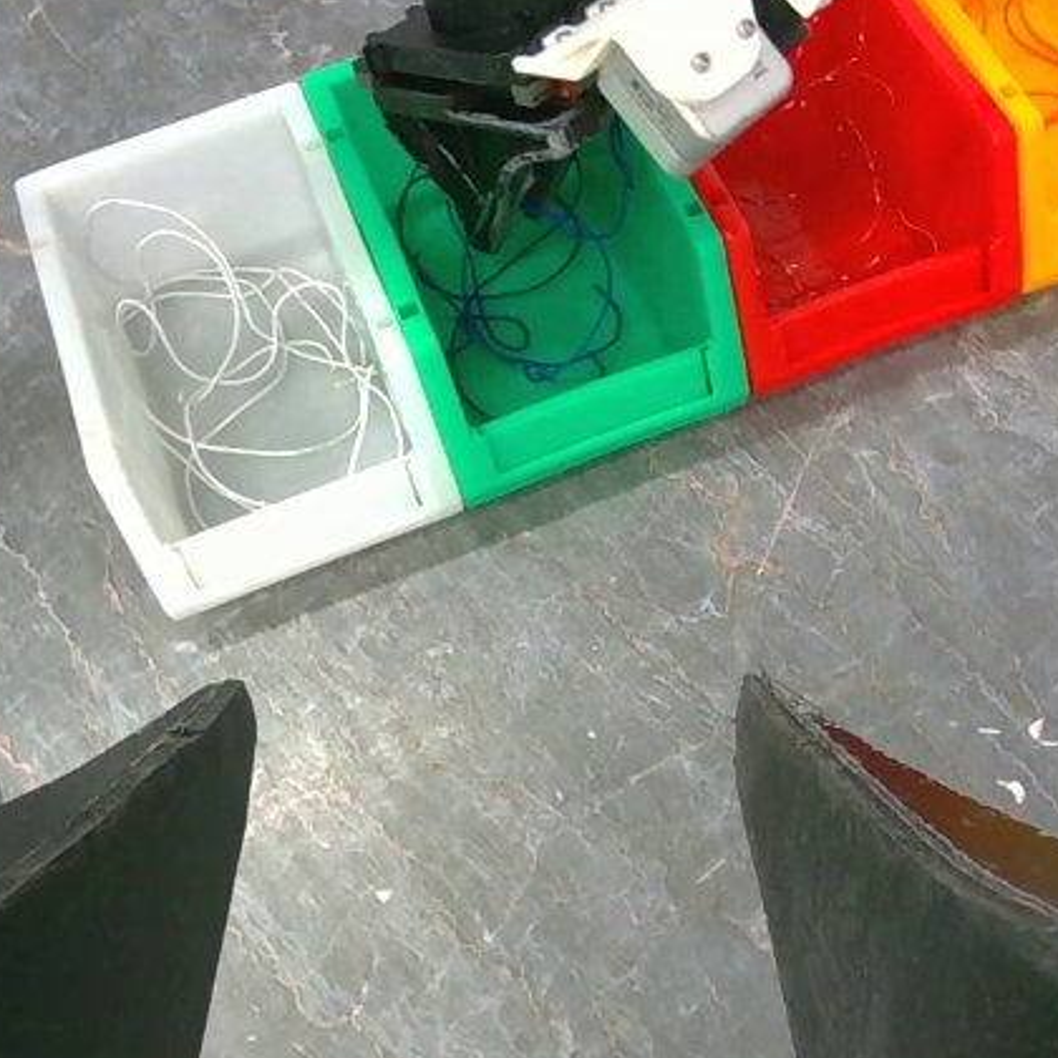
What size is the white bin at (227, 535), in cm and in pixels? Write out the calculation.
Real size ~ 18.4 cm
Opposite edges: (150, 134), (305, 568)
Apparent size = sqrt((305 - 150)**2 + (568 - 134)**2) = 461 px
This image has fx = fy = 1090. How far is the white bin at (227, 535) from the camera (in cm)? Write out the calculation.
Distance from the camera = focal length * real size / apparent size = 1090 * 18.4 / 461 = 43.5 cm
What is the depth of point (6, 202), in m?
0.53
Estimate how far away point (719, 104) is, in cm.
31.2
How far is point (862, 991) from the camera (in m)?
0.10
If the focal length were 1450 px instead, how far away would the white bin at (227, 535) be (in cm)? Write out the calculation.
Distance from the camera = focal length * real size / apparent size = 1450 * 18.4 / 461 = 57.9 cm
